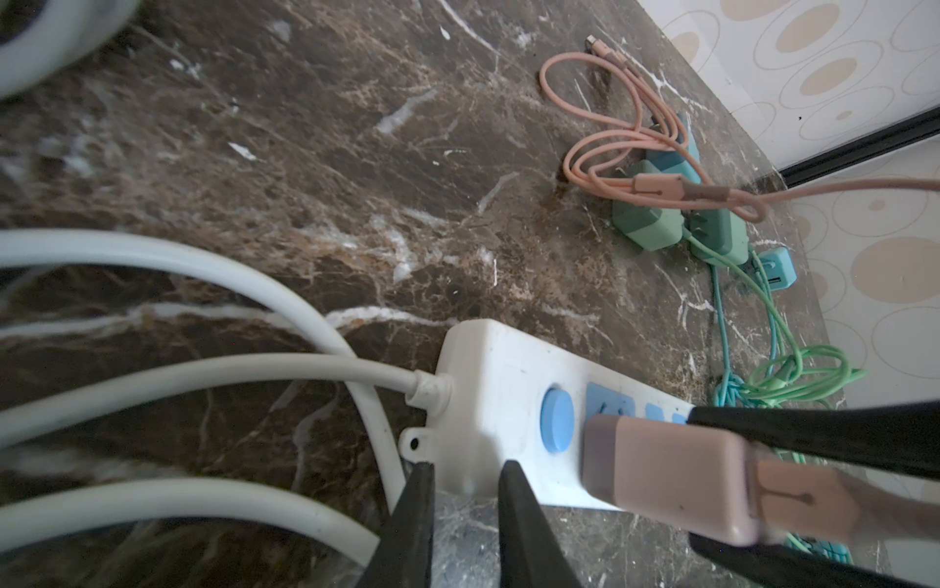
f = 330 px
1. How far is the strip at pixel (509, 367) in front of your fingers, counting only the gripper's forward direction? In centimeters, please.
2.5 centimeters.
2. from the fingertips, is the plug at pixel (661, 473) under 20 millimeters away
No.
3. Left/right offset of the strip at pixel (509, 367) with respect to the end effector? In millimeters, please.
Right: 15 millimeters.
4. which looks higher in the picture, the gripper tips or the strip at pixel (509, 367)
The strip at pixel (509, 367).
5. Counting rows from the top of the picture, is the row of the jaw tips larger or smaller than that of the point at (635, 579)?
Smaller.
